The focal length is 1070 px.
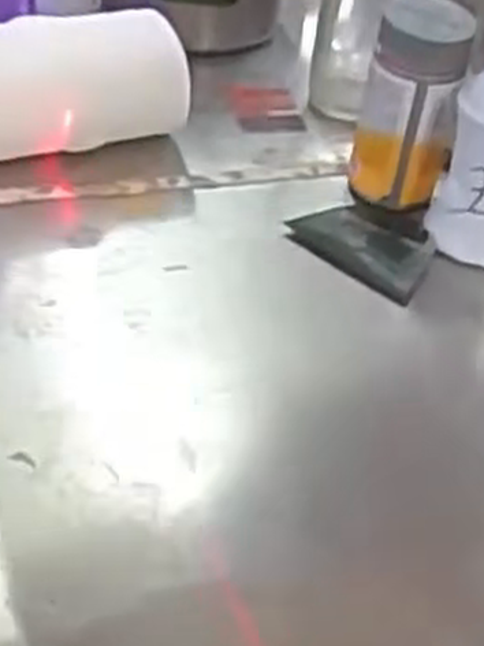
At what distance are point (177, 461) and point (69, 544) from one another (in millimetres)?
60

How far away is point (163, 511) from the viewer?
440mm

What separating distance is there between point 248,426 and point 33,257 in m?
0.15

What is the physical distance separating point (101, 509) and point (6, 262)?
0.580ft

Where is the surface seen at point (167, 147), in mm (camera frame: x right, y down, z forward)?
(-44, -104, 660)

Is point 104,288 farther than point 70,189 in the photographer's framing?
No

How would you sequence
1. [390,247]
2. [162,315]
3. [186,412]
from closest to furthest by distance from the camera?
1. [186,412]
2. [162,315]
3. [390,247]

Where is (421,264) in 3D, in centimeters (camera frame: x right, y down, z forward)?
(9.7, -3.1, 57.8)

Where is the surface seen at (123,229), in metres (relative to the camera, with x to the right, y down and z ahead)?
(-0.063, -0.050, 0.591)

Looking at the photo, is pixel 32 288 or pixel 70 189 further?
pixel 70 189

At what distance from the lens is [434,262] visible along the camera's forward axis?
23.22 inches

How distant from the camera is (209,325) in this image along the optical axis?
53.0cm

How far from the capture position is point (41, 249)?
570 millimetres

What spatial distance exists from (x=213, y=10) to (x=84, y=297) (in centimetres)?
28.1

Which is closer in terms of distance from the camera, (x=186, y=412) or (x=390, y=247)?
(x=186, y=412)

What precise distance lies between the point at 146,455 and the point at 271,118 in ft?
1.02

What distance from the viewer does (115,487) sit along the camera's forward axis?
442 millimetres

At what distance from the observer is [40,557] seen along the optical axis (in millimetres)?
421

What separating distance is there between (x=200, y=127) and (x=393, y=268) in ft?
0.60

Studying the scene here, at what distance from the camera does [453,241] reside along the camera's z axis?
59.6cm

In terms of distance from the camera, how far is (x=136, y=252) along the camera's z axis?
570 mm

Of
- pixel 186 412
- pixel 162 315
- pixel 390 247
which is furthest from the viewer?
pixel 390 247

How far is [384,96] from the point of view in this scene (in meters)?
0.59
